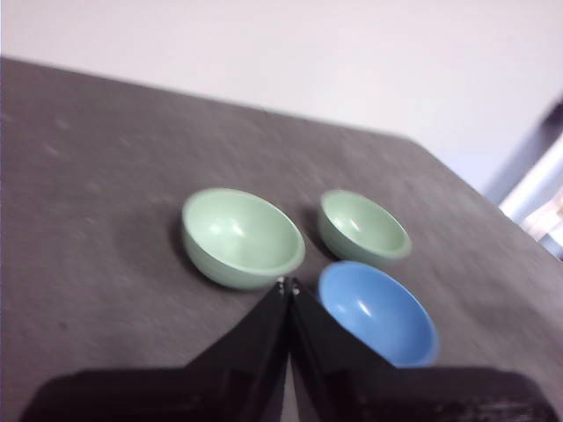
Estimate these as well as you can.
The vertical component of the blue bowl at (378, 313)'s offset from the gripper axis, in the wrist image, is 0.211 m down.
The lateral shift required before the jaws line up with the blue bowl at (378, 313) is 0.109 m to the right.
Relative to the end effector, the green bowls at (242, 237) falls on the left.
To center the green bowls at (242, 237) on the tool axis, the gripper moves 0.056 m to the left and 0.131 m down.
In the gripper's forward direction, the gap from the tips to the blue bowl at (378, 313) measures 0.293 m.
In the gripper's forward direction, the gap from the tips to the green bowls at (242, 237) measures 0.335 m.
